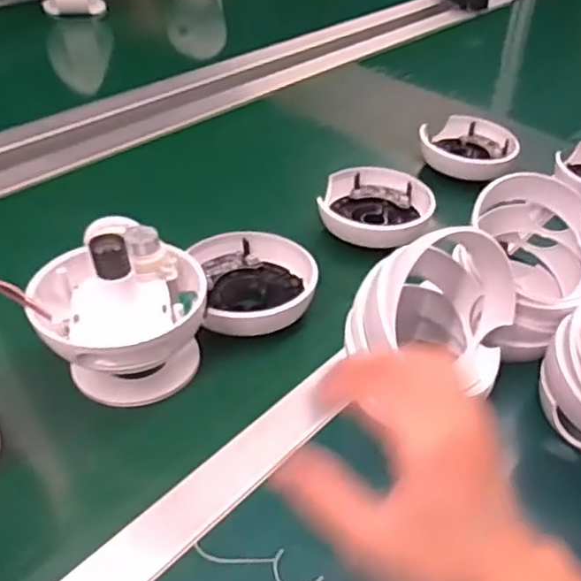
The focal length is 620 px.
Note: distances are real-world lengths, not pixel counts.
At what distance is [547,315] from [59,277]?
369 mm

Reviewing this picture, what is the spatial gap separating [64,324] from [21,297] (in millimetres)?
34

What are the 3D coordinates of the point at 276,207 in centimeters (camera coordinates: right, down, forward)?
(-1.2, -8.9, 72.1)

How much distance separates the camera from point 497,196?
1.735 feet

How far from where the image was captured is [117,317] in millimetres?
460

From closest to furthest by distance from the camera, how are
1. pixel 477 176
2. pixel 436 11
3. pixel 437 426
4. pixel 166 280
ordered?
pixel 437 426 < pixel 166 280 < pixel 477 176 < pixel 436 11

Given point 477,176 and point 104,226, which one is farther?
point 477,176

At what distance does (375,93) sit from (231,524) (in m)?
0.778

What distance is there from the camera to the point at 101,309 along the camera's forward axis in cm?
46.4

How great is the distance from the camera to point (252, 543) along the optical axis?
39.2 centimetres

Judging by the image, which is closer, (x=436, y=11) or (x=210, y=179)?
(x=210, y=179)

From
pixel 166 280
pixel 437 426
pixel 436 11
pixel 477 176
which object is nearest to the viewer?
pixel 437 426

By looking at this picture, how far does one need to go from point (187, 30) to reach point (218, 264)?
909 millimetres

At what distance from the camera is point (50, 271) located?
1.606 ft

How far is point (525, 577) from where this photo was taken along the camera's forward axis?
0.235 meters

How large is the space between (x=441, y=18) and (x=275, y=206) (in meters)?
0.816

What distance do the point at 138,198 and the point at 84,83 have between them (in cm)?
56.0

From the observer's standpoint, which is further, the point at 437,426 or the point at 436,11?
the point at 436,11

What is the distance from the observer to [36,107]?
1.349 meters

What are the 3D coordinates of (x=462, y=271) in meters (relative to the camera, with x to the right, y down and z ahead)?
(0.132, -0.014, 0.469)

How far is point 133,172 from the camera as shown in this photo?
31.65 inches

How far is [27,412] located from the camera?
898 millimetres

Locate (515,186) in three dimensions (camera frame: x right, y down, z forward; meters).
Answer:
(0.190, -0.087, 0.518)
